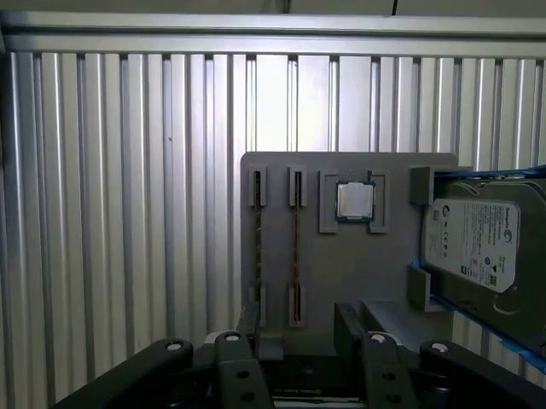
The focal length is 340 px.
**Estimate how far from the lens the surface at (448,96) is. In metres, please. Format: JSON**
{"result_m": 0.319}

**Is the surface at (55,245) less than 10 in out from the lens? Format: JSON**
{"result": false}

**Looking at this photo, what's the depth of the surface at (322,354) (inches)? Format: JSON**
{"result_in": 12.8}

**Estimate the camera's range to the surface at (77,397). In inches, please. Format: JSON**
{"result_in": 3.1}

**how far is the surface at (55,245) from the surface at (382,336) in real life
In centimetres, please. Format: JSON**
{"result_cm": 32.5}

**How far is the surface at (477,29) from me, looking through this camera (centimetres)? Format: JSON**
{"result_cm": 31.4}

